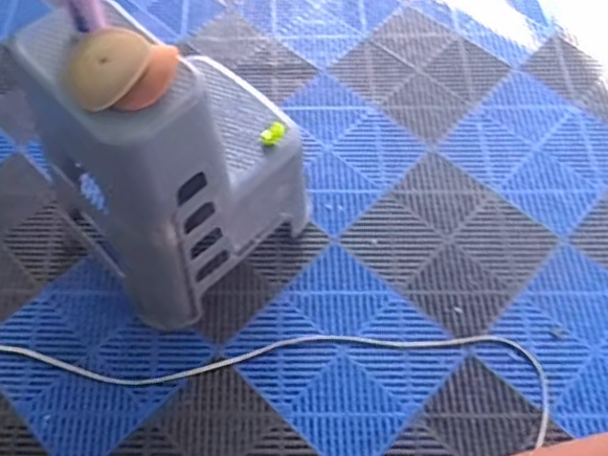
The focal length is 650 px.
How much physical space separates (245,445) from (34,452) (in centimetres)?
43.9

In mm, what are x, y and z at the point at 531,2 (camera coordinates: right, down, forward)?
(667, -666, 1953)

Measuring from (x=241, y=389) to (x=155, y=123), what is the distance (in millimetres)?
671

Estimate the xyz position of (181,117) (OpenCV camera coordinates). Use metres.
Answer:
(-0.195, -0.175, 1.016)

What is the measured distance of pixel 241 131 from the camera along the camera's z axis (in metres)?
1.37

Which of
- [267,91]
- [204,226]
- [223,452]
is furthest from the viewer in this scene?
[267,91]

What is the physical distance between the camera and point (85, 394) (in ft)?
4.60

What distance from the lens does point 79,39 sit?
1044 millimetres

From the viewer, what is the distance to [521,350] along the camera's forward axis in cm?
151.0

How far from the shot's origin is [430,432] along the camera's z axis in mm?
1412

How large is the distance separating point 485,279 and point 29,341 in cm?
106.2

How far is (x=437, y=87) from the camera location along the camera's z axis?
187.5 centimetres

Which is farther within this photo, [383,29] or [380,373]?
[383,29]

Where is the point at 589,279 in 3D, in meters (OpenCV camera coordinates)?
(0.668, 0.119, 1.615)

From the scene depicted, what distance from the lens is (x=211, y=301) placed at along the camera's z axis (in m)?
1.51

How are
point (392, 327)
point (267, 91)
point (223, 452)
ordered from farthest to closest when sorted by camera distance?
point (267, 91) → point (392, 327) → point (223, 452)

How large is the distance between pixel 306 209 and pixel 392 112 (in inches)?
17.05

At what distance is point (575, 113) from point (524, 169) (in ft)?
0.77

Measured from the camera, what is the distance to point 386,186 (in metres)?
1.70

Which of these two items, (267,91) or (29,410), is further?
(267,91)

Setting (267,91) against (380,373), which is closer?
(380,373)

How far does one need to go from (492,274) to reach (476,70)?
2.060ft

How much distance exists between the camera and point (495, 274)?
1607 millimetres
